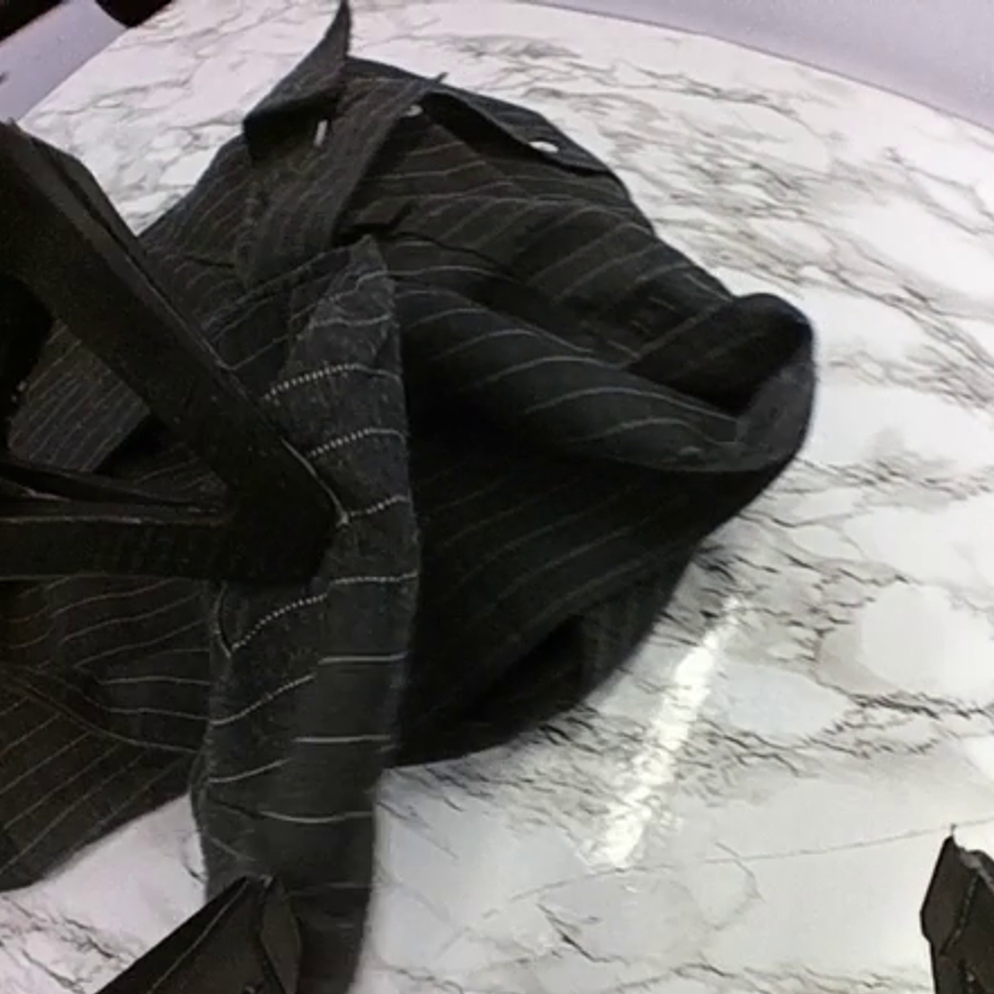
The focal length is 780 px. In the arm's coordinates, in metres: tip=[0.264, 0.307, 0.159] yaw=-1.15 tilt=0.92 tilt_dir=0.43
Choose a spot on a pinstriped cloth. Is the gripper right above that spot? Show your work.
Pinstriped cloth: at (533, 404)
Going straight down, the gripper lands at: (597, 911)
Offset right in the picture ≈ -0.016 m
Offset up in the picture ≈ 0.129 m
Picture right, in the arm's axes = (cos(yaw), sin(yaw)) = (cos(-1.15), sin(-1.15)) = (0.408, -0.913)
Picture up, in the arm's axes = (-sin(yaw), cos(yaw)) = (0.913, 0.408)
Move = offset right · picture right + offset up · picture up = -0.016 · (0.408, -0.913) + 0.129 · (0.913, 0.408) = (0.111, 0.067) m
Goal = tip + move = (0.264, 0.307) + (0.111, 0.067) = (0.375, 0.374) m
Distance to move = √(0.111² + 0.067²) = 0.130 m
Lined up (within 0.02 m)? 0.130 ≥ 0.02, so no
